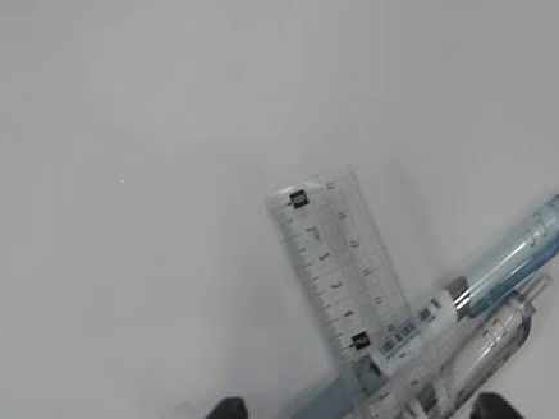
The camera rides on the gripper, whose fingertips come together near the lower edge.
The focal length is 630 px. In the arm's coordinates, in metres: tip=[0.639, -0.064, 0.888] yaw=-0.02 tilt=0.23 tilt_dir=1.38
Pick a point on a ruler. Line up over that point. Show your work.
Ruler: pixel (335, 248)
Where the gripper would land: (340, 309)
Error right in the image: about -0.001 m
Error up in the image: about 0.019 m
Image right, in the arm's axes = (cos(yaw), sin(yaw)) = (cos(-0.02), sin(-0.02)) = (1.000, -0.020)
Image up, in the arm's axes = (-sin(yaw), cos(yaw)) = (0.020, 1.000)
Move = error right * image right + error up * image up = -0.001 * (1.000, -0.020) + 0.019 * (0.020, 1.000) = (-0.001, 0.019) m
Target = tip + move = (0.639, -0.064) + (-0.001, 0.019) = (0.638, -0.045) m
Distance to move = sqrt((-0.001)^2 + 0.019^2) = 0.019 m
Lined up already (within 0.02 m)? 0.019 < 0.02, so yes
